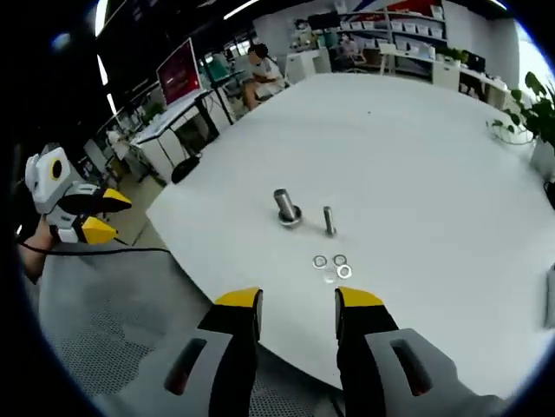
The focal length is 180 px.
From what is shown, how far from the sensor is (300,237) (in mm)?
265

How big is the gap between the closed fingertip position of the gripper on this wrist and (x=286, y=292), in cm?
10.6

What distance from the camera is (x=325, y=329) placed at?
0.177 metres

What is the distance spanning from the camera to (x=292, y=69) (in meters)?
2.792

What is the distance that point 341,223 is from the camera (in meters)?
0.261

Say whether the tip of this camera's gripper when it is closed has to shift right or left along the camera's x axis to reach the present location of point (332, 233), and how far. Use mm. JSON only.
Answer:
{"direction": "right", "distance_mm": 45}

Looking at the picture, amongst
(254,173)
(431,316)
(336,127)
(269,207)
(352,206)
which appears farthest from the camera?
(336,127)

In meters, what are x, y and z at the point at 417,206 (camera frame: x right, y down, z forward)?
(0.198, -0.003, 0.240)

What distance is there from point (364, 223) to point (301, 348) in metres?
0.188

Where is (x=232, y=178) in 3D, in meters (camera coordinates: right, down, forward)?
(-0.135, -0.068, 0.406)

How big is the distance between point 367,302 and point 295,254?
6.96 inches

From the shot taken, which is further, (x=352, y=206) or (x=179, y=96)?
(x=179, y=96)

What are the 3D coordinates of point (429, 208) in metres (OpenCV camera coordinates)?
(0.218, 0.000, 0.231)

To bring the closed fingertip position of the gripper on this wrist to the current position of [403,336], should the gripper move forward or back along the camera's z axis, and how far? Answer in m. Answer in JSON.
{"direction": "back", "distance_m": 0.082}

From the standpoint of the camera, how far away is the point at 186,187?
45.2 cm

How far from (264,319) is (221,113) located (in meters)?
2.519

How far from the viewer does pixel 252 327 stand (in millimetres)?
67

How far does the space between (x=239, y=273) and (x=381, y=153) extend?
0.344m

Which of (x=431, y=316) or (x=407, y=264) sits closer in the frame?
(x=431, y=316)

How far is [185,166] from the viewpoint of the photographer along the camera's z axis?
19.45 inches

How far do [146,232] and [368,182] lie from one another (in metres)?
2.264

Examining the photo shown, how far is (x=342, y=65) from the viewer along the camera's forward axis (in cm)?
310.2

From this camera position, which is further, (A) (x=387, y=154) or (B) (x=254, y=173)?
(B) (x=254, y=173)

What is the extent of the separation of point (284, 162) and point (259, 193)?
9.2 centimetres

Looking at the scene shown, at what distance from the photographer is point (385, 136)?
365mm

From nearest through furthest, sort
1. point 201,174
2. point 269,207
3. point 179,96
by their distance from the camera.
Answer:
point 269,207 → point 201,174 → point 179,96

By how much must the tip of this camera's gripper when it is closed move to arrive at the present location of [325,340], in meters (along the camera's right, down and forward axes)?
(0.028, 0.096, 0.041)
